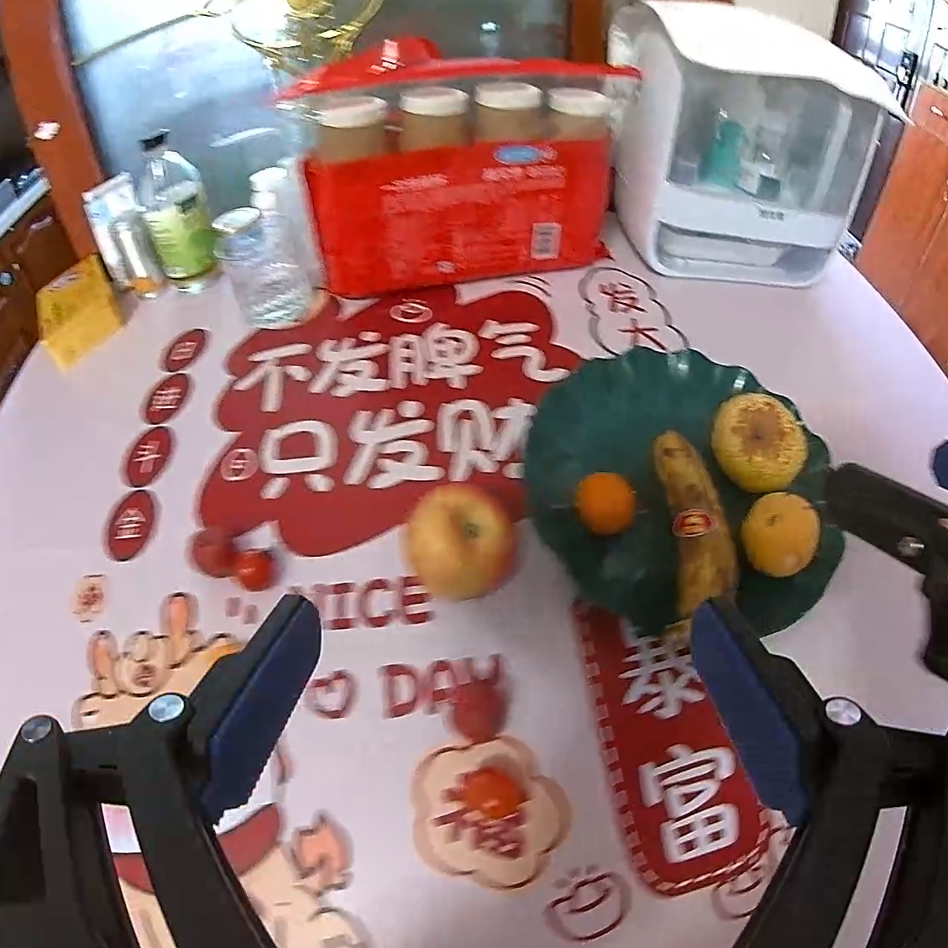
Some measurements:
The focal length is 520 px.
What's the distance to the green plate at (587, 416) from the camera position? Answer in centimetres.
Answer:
37.3 centimetres.
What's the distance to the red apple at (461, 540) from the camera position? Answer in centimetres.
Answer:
27.3 centimetres.
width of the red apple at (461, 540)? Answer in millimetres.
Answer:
64 millimetres.
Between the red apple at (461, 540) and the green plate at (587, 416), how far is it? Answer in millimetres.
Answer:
151 millimetres.
